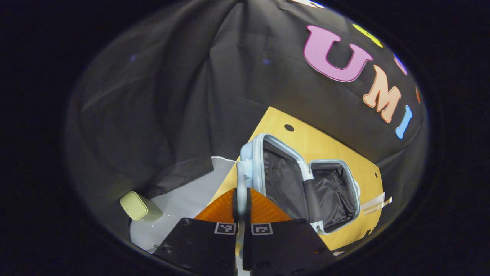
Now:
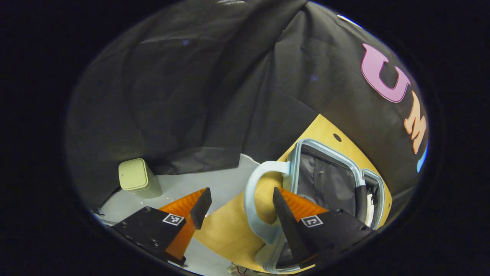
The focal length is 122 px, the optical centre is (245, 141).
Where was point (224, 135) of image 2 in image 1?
[190, 147]
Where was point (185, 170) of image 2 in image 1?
[171, 187]
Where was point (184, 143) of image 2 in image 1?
[160, 166]
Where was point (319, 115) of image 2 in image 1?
[269, 107]
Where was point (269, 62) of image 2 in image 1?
[208, 71]
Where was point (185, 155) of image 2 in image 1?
[166, 175]
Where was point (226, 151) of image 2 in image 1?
[198, 160]
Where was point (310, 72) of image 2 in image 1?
[250, 70]
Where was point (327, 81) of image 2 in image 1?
[270, 75]
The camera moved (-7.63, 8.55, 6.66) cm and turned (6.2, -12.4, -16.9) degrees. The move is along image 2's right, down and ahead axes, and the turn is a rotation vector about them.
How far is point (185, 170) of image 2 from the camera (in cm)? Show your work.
Match in image 1: (171, 187)
Lens distortion: too large to triangulate
Depth by eye ≈ 68.3 cm
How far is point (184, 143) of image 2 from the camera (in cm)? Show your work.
Match in image 1: (160, 166)
Lens distortion: too large to triangulate
Depth by eye ≈ 57.0 cm
